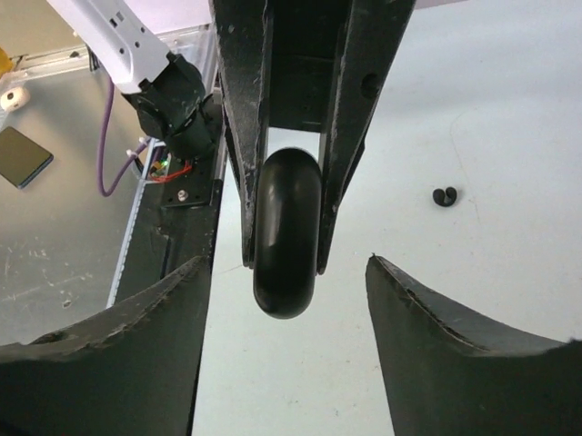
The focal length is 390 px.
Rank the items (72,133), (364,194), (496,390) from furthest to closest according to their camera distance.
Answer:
1. (72,133)
2. (364,194)
3. (496,390)

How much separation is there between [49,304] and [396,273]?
52.0 centimetres

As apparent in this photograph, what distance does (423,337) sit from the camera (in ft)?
0.288

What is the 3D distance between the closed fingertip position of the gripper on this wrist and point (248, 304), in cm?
30.7

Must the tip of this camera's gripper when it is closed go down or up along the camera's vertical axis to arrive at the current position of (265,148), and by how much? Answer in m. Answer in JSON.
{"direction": "up", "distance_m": 0.045}

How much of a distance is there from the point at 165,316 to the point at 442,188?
0.423m

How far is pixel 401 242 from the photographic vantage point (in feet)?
1.434

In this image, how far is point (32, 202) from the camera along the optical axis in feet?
1.980

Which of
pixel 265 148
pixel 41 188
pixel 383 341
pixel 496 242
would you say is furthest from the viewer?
pixel 41 188

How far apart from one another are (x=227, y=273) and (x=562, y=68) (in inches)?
19.87

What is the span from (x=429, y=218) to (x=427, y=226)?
0.42 inches

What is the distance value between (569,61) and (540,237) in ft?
0.886

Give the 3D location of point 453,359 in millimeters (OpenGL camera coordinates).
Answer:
(30, -26, -72)

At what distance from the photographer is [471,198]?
0.445 metres

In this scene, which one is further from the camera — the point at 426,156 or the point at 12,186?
the point at 12,186

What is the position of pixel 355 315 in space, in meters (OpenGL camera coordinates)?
(0.067, -0.102, -0.409)

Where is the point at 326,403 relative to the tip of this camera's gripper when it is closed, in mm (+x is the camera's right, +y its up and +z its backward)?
(35, -160, -223)

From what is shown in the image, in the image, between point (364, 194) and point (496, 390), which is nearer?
point (496, 390)

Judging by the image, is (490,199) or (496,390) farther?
(490,199)

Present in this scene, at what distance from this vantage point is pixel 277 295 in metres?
0.146

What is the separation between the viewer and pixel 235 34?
5.38 inches

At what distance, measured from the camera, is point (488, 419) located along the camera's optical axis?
0.203 ft

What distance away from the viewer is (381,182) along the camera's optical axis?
0.482 metres

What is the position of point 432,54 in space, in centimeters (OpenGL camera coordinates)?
(20.7, 23.9, -57.0)

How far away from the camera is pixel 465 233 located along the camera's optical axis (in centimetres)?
42.5

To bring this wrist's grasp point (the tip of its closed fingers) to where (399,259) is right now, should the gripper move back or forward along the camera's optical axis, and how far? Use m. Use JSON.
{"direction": "forward", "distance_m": 0.278}

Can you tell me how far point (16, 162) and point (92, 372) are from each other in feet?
2.429
